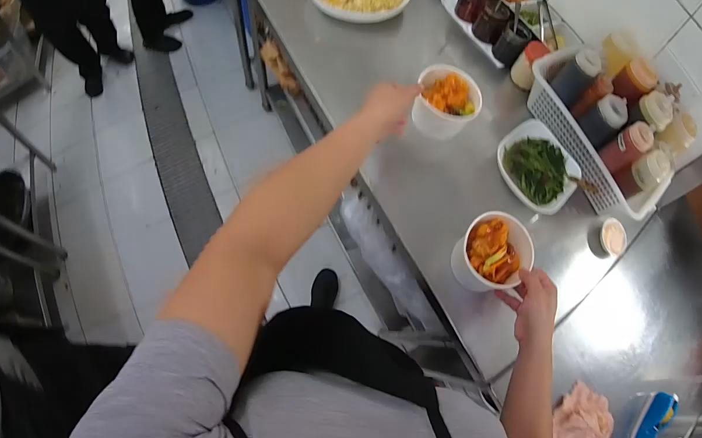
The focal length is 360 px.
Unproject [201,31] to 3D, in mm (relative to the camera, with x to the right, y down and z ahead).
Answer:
(-881, -1051, 1739)

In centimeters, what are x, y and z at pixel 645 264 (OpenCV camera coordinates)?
(60.9, 12.2, 55.9)

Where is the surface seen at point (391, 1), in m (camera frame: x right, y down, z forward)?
(0.085, -0.452, 0.649)

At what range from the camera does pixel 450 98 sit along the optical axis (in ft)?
1.780

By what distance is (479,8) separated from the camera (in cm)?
65.5

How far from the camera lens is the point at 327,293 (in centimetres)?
129.2

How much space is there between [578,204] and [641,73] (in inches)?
11.16

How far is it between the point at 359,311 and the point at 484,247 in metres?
0.957

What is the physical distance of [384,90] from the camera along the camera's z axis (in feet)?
1.431

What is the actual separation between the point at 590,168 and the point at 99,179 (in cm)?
179.1

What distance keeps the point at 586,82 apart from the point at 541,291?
386mm

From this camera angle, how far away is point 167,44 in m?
1.625

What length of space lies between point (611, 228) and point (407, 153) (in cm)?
42.8

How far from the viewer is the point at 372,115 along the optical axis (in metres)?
0.398

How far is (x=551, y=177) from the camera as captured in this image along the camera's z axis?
0.555 meters

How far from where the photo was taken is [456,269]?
52.6cm

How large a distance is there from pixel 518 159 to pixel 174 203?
133.4 cm

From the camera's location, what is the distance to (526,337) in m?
0.410
